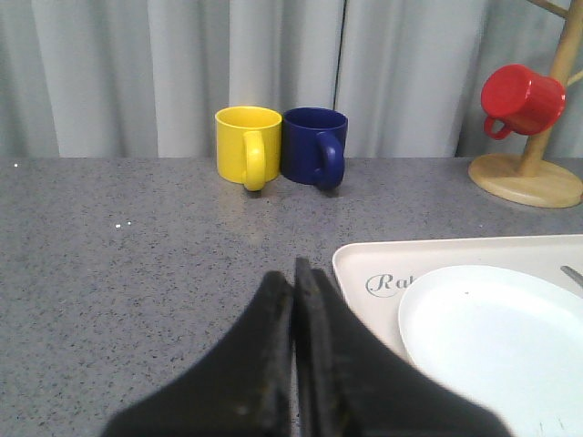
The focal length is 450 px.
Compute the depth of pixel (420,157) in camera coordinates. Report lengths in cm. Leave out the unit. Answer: 70.2
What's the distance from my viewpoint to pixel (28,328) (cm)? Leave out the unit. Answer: 35.9
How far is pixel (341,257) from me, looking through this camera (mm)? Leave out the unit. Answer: 452
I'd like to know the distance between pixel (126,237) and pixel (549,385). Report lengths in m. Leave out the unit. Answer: 0.404
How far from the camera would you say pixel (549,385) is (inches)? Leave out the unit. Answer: 13.1
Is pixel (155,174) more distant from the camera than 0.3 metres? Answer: Yep
